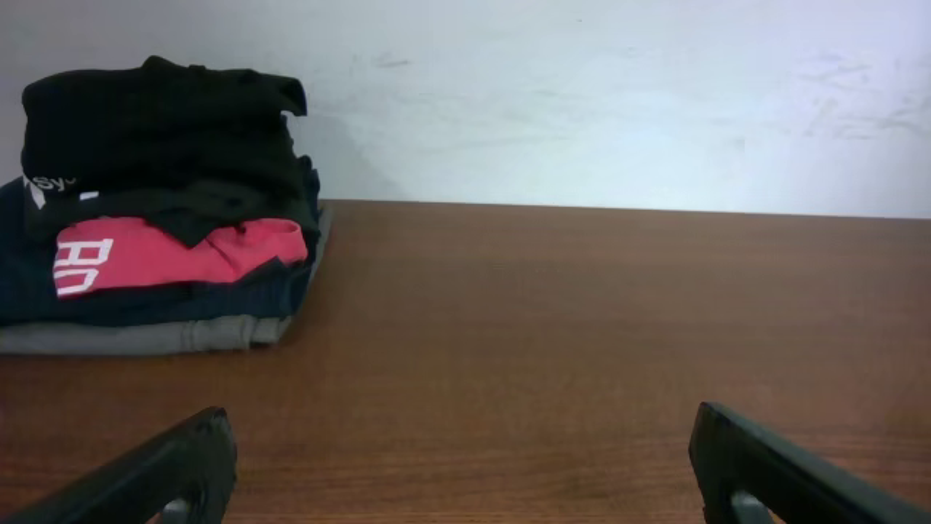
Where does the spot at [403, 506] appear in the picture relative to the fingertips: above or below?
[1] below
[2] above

[1] below

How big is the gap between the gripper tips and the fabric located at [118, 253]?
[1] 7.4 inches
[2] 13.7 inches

[2] 13.7 inches

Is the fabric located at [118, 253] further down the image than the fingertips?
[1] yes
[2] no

[2] no

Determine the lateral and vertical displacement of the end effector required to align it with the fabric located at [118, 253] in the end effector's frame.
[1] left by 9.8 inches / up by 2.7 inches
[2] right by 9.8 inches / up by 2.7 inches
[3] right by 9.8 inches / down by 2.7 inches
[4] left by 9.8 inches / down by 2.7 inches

[4] left by 9.8 inches / down by 2.7 inches

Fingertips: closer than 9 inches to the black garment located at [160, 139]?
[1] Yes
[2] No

[2] No

